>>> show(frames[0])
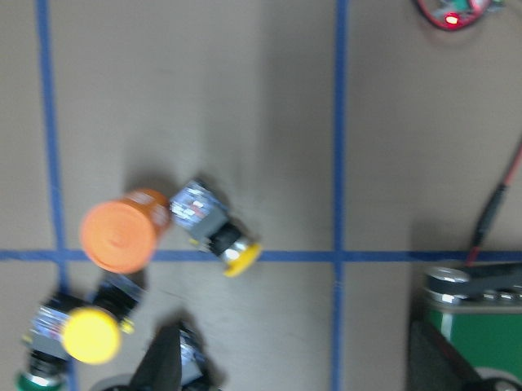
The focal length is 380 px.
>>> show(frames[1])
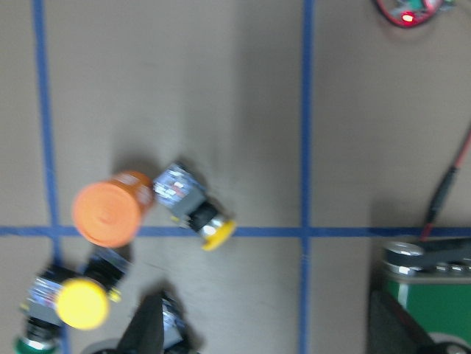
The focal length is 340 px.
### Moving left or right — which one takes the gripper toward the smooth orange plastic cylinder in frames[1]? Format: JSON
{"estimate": "left"}

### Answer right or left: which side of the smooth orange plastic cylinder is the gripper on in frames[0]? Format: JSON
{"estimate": "right"}

